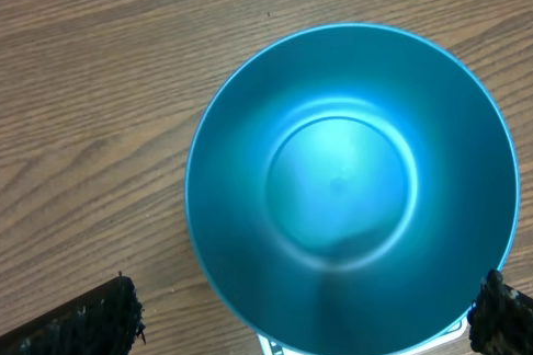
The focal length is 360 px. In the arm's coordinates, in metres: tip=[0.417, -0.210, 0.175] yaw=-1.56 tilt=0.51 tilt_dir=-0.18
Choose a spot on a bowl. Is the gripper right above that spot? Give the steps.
Bowl: pixel (352, 194)
Spot straight below the gripper: (289, 232)
Error right in the image ≈ 0.042 m
Error up in the image ≈ 0.027 m
Image right, in the arm's axes = (cos(yaw), sin(yaw)) = (cos(-1.56), sin(-1.56)) = (0.011, -1.000)
Image up, in the arm's axes = (-sin(yaw), cos(yaw)) = (1.000, 0.011)
Move = error right * image right + error up * image up = 0.042 * (0.011, -1.000) + 0.027 * (1.000, 0.011) = (0.027, -0.042) m
Target = tip + move = (0.417, -0.210) + (0.027, -0.042) = (0.444, -0.252) m
Length of the move = sqrt(0.027^2 + (-0.042)^2) = 0.050 m
Lined up (within 0.02 m)? 0.050 >= 0.02, so no
